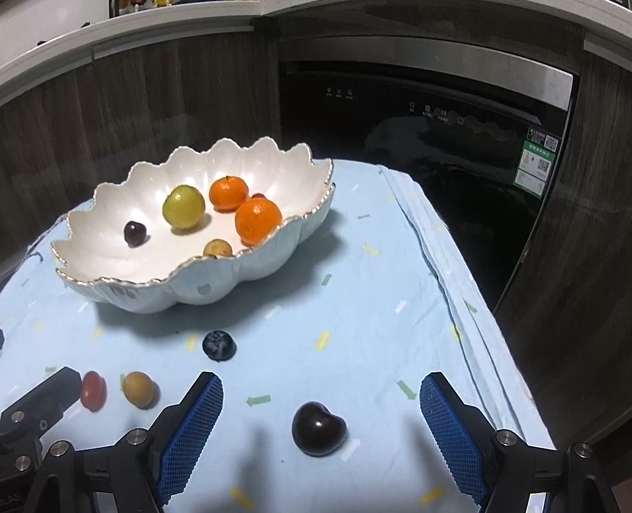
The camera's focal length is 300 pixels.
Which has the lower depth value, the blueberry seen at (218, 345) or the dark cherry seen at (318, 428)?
The dark cherry.
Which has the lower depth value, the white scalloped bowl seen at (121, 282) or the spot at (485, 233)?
The white scalloped bowl seen at (121, 282).
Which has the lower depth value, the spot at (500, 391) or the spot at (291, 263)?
The spot at (500, 391).
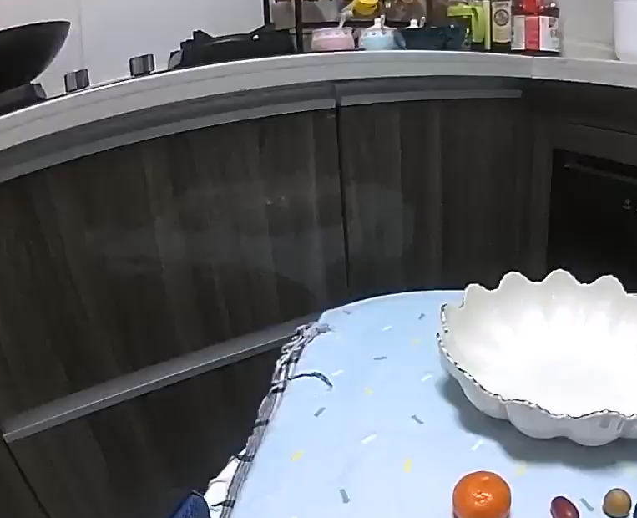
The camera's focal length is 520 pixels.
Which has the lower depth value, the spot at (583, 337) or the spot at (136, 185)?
The spot at (583, 337).
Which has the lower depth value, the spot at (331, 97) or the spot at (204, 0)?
The spot at (331, 97).
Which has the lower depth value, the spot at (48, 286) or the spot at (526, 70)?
The spot at (48, 286).
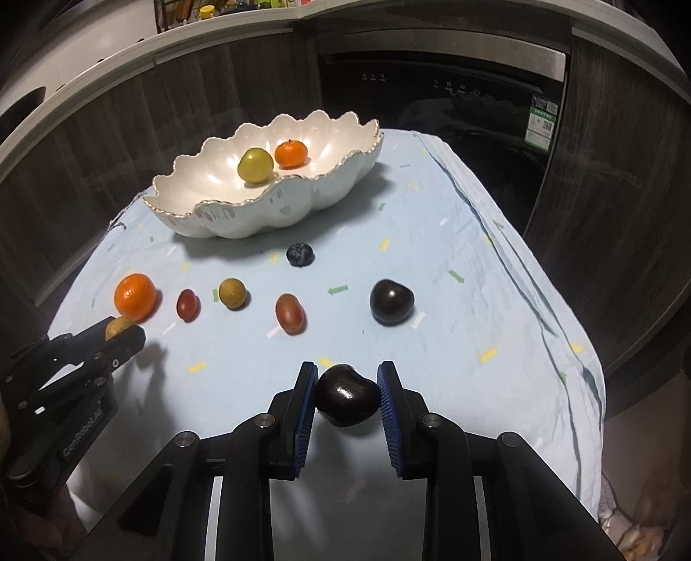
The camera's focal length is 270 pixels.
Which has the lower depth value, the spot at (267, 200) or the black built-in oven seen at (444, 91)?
The spot at (267, 200).
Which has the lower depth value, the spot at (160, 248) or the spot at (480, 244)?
The spot at (480, 244).
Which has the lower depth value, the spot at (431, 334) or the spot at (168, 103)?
The spot at (431, 334).
